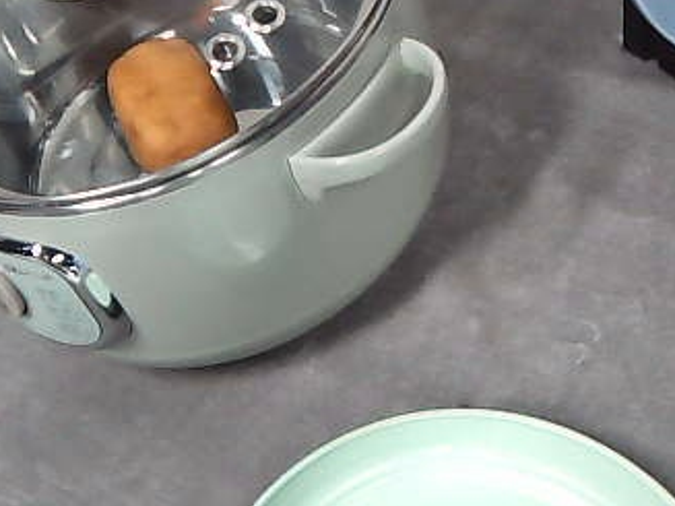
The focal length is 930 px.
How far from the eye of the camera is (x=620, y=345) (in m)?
0.41

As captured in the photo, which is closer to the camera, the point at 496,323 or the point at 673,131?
the point at 496,323

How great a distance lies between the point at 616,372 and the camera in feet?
1.33

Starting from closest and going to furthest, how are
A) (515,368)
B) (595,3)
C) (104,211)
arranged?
(104,211) < (515,368) < (595,3)

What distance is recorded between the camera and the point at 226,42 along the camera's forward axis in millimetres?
511

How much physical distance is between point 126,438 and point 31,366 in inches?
3.15

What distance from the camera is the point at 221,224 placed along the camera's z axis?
36.1cm

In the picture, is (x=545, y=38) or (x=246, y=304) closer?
(x=246, y=304)

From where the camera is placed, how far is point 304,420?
1.396 ft

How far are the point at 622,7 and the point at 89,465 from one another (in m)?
0.37

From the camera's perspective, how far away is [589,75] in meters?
0.51

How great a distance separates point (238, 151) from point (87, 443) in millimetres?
186

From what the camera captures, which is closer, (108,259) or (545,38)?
(108,259)

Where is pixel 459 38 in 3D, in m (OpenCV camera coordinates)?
(0.069, -0.122, 0.554)

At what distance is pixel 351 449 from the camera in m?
0.39

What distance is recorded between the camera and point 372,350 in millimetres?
441

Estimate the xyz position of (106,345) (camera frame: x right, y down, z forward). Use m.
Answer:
(-0.104, 0.042, 0.414)

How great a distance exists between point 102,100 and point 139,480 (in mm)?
209

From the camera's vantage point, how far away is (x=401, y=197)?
400 millimetres

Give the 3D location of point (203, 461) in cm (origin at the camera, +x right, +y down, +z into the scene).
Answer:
(-6.2, 9.7, 42.5)

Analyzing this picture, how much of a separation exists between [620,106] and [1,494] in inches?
14.39

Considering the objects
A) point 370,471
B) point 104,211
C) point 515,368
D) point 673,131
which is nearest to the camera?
point 104,211

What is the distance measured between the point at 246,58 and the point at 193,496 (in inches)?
9.35
